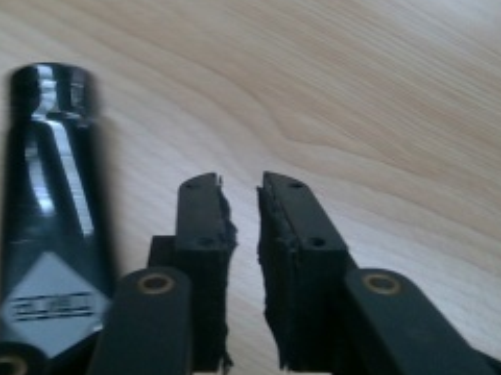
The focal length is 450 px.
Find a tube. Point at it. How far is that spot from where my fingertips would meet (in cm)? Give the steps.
Where the fingertips would meet: at (237, 219), depth ≈ 11.2 cm
Tube: at (53, 226), depth ≈ 16.0 cm
Forward = object depth - fingertip depth = 16.0 - 11.2 = 4.8 cm
Right of the fingertips ≈ -6.1 cm
Down from the fingertips ≈ 0.6 cm
Distance = sqrt(forward^2 + right^2 + down^2) = sqrt(4.8^2 + (-6.1)^2 + 0.6^2) = 7.8 cm
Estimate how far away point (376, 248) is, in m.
0.19
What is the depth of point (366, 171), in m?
0.20
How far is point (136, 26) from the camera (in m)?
0.22
